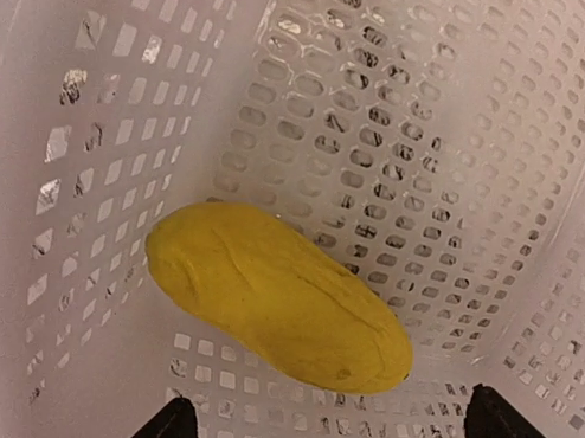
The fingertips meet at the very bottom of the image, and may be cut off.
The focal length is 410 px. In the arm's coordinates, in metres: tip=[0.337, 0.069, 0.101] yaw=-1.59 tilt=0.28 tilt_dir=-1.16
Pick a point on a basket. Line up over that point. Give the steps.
Basket: at (471, 110)
Where the gripper would land: (294, 328)
Error right in the image ≈ 0.094 m
Error up in the image ≈ 0.065 m
Image right, in the arm's axes = (cos(yaw), sin(yaw)) = (cos(-1.59), sin(-1.59)) = (-0.019, -1.000)
Image up, in the arm's axes = (-sin(yaw), cos(yaw)) = (1.000, -0.019)
Move = error right · image right + error up · image up = 0.094 · (-0.019, -1.000) + 0.065 · (1.000, -0.019) = (0.063, -0.095) m
Target = tip + move = (0.337, 0.069) + (0.063, -0.095) = (0.400, -0.026) m
Length of the move = √(0.063² + (-0.095)²) = 0.114 m
Lined up before the move (within 0.02 m)? 0.114 ≥ 0.02, so no
